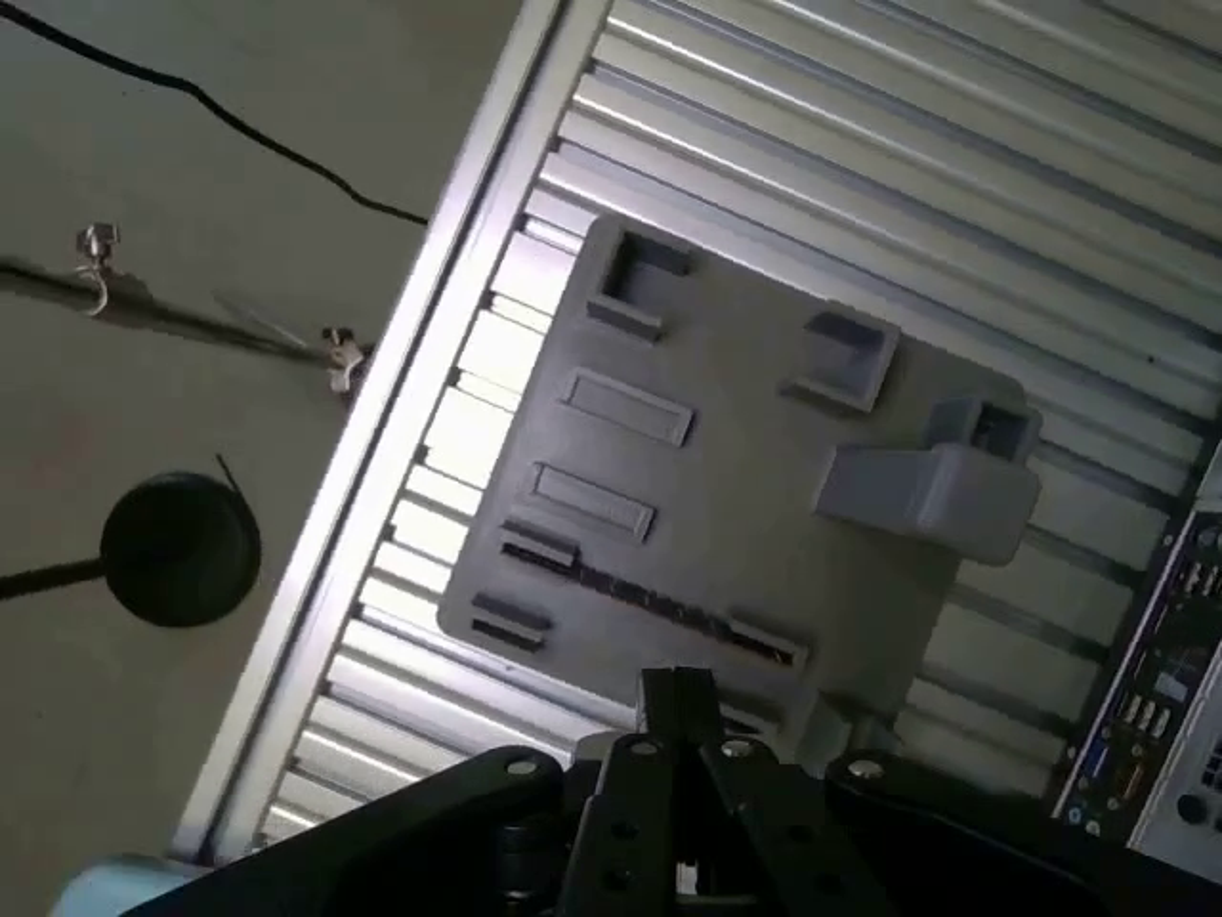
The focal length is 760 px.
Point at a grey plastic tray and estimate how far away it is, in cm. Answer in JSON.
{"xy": [646, 533], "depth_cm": 34.3}
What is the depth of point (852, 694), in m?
0.35
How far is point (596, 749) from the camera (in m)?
0.13
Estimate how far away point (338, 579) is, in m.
0.35
